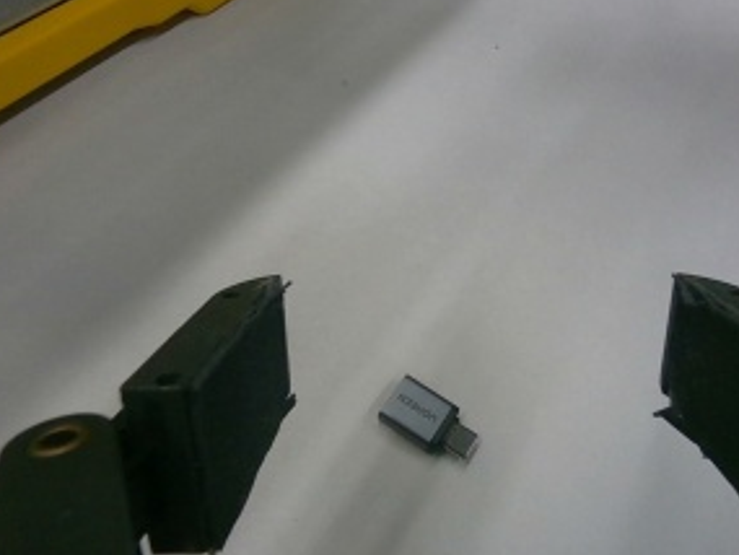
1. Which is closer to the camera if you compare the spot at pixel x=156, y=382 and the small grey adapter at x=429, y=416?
the spot at pixel x=156, y=382
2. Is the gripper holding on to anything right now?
No, nothing
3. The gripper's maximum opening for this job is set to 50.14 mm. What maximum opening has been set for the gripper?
50.14 mm
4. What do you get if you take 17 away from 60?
43
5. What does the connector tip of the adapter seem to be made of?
Metal
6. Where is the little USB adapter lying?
It is lying on the white surface, between the two gripper fingers.
